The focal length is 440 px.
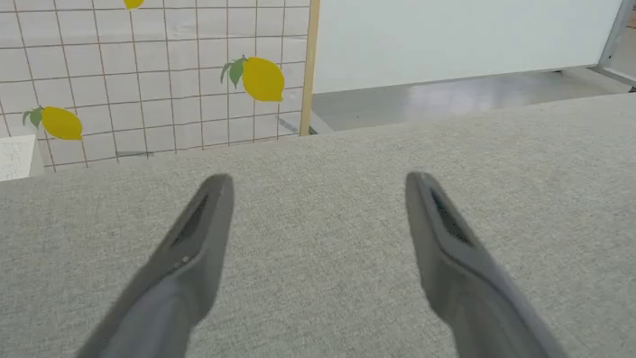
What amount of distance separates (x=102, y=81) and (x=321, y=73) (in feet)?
1.647

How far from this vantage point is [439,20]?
3.567 feet

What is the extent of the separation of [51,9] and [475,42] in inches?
39.25

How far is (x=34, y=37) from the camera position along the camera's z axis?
1.964 feet

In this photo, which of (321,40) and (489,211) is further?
(321,40)

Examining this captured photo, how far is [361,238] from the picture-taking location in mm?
217

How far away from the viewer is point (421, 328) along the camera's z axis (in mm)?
173

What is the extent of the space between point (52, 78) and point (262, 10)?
0.342m

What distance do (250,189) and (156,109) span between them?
554 mm

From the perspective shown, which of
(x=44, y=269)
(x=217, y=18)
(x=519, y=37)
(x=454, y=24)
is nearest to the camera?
(x=44, y=269)

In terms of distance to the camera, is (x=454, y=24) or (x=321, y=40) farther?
(x=454, y=24)

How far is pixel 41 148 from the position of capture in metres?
0.685

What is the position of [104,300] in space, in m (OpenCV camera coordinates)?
(-0.084, 0.048, 0.172)

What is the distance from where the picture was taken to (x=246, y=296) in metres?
0.180

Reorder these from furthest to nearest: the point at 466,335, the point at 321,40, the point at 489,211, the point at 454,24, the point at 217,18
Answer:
the point at 454,24, the point at 321,40, the point at 217,18, the point at 489,211, the point at 466,335

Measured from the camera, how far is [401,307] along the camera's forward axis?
18.2cm

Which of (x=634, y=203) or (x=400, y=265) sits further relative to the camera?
(x=634, y=203)

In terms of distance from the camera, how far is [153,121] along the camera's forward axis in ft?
2.438

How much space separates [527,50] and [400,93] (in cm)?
42.6

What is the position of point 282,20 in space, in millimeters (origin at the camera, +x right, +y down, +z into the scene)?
(-60, -272, 740)

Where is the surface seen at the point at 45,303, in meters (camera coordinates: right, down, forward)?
(-0.106, 0.048, 0.169)

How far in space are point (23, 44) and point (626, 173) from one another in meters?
0.716

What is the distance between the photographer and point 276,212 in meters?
0.231
